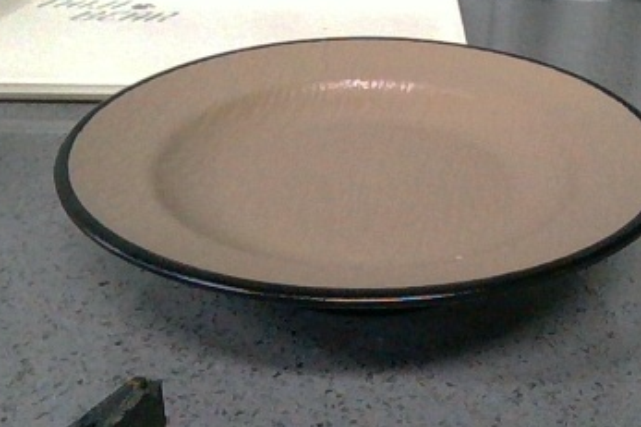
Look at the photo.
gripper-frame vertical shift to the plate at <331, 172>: Down by 7 cm
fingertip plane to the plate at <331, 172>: 21 cm
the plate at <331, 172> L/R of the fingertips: Left
